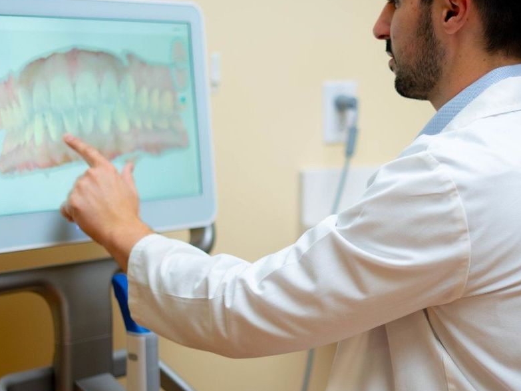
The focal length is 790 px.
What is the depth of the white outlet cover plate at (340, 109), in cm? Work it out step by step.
Edges: (339, 81), (340, 144)
True size: about 14.4 cm
Size in the image = sqrt((340 - 339)^2 + (144 - 81)^2) = 63 px
Distance = focal length * true size / size in the image = 790 * 14.4 / 63 = 180.6 cm
